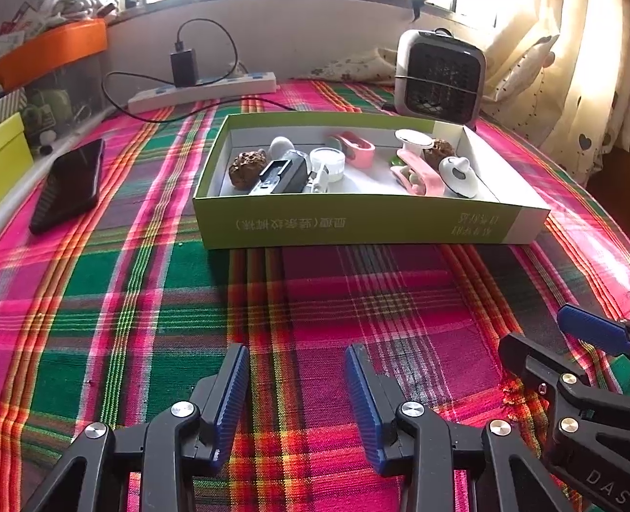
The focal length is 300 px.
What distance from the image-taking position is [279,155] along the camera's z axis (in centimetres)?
22.0

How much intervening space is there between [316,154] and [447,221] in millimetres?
110

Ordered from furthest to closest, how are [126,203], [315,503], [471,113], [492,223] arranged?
[471,113] > [126,203] > [492,223] > [315,503]

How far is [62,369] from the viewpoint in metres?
0.105

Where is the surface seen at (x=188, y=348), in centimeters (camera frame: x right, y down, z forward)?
(-5.8, 4.2, 12.4)

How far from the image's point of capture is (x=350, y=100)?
421mm

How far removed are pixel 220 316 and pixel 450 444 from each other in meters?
0.114

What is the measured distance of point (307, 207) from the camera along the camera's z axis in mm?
152

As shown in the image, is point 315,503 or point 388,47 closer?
point 315,503

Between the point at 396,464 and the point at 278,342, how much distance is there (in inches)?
3.13

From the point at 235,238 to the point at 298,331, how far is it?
0.208 ft

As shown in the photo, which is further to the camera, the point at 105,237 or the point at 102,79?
the point at 102,79

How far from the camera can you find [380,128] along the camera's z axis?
0.267 meters

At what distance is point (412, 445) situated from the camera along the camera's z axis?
0.065 metres

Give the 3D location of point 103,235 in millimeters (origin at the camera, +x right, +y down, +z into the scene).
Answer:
(-151, -18, 177)

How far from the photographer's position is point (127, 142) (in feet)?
0.974

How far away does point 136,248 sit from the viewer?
0.554 ft

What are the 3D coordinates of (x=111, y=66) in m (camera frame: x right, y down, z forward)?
(-0.431, -0.429, 0.447)

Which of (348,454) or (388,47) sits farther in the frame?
(388,47)

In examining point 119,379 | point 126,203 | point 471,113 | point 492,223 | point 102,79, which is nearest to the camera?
point 119,379

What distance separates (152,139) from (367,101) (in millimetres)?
323

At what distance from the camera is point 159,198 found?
209 millimetres

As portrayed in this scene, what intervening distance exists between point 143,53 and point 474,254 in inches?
27.22
